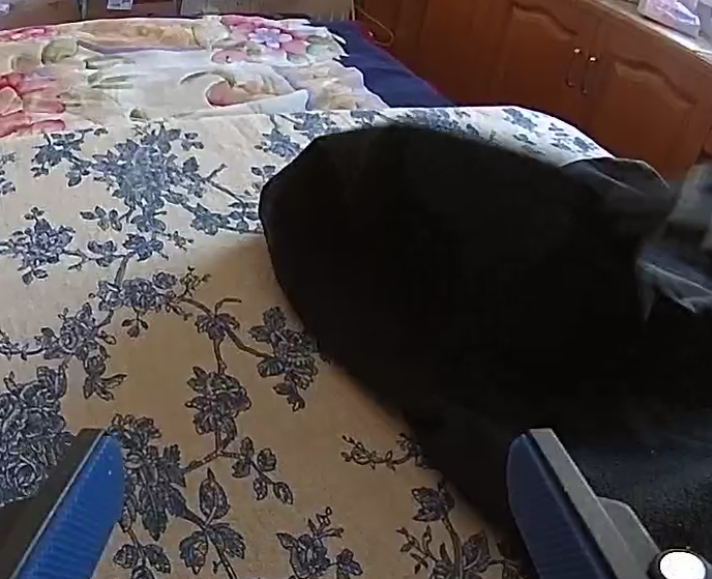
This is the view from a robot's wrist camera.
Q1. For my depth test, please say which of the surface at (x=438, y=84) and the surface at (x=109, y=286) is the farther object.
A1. The surface at (x=438, y=84).

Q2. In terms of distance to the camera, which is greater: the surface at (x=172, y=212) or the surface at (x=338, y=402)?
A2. The surface at (x=172, y=212).

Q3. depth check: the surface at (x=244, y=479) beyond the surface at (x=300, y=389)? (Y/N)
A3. N.

